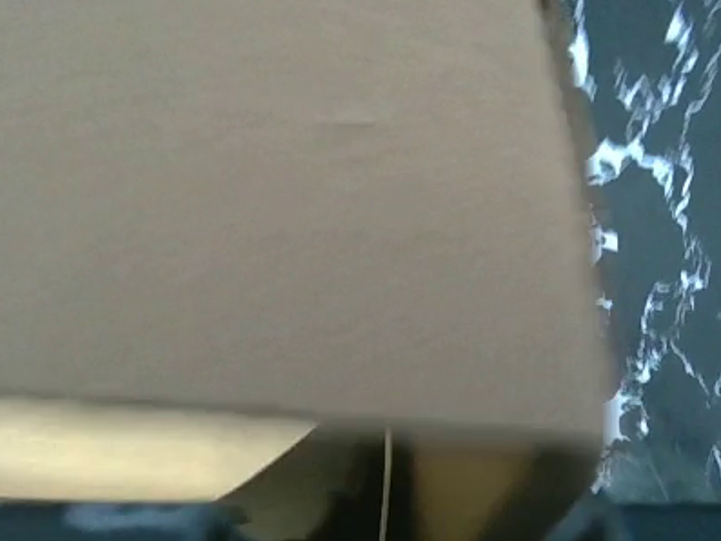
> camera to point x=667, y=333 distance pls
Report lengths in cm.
29 centimeters
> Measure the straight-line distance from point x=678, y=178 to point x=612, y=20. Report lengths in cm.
7 centimeters
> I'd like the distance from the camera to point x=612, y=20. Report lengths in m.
0.24 meters
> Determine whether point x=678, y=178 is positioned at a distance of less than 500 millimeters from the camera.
yes
